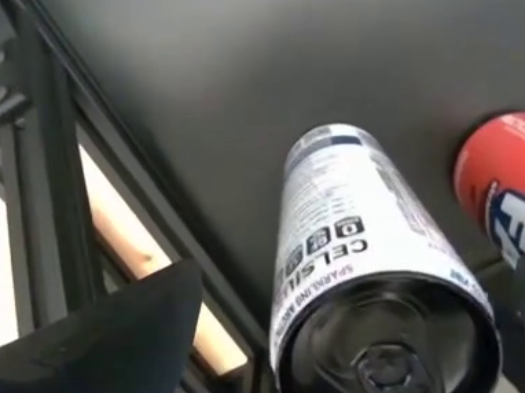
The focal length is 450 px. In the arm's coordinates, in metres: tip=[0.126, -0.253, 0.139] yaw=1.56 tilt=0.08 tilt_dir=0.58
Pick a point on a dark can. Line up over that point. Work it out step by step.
Dark can: pixel (374, 300)
Spot straight below the gripper: (356, 280)
Offset right in the image ≈ 0.001 m
Offset up in the image ≈ 0.006 m (measured parallel to the ground, though from here the point appears below the landing spot)
Image right, in the arm's axes = (cos(yaw), sin(yaw)) = (cos(1.56), sin(1.56)) = (0.011, 1.000)
Image up, in the arm's axes = (-sin(yaw), cos(yaw)) = (-1.000, 0.011)
Move = offset right × image right + offset up × image up = 0.001 × (0.011, 1.000) + 0.006 × (-1.000, 0.011) = (-0.006, 0.001) m
Goal = tip + move = (0.126, -0.253) + (-0.006, 0.001) = (0.120, -0.252) m
Distance to move = √((-0.006)² + 0.001²) = 0.006 m
Lined up to begin with (within 0.02 m)? 0.006 < 0.02, so yes
